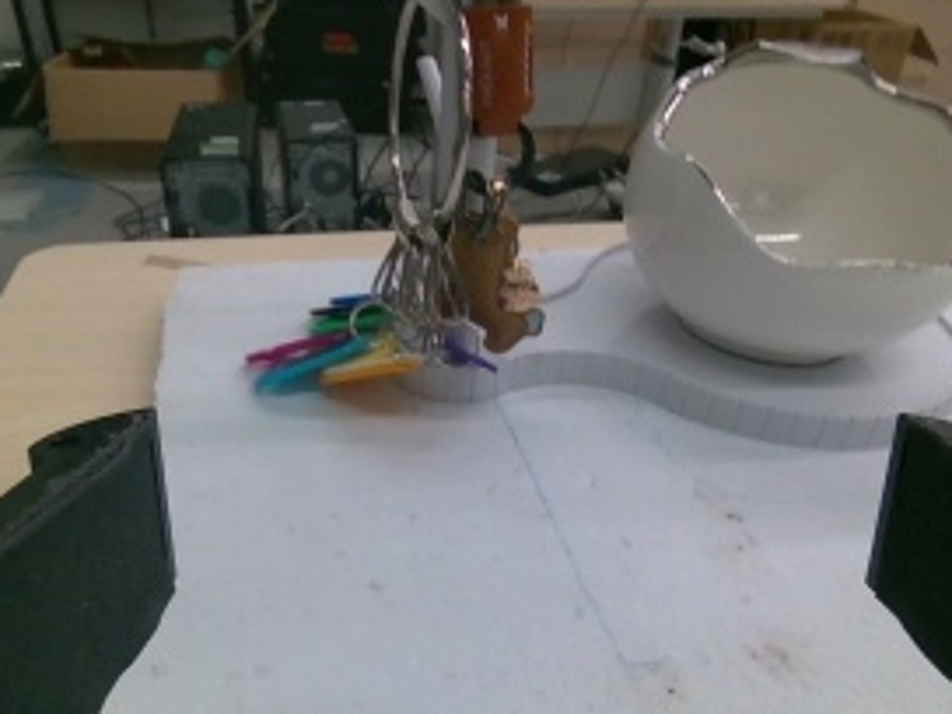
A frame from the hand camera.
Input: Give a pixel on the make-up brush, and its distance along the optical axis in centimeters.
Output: There isn't a make-up brush in this view.
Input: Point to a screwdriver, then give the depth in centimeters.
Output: I can't tell, because I don't see any screwdriver.
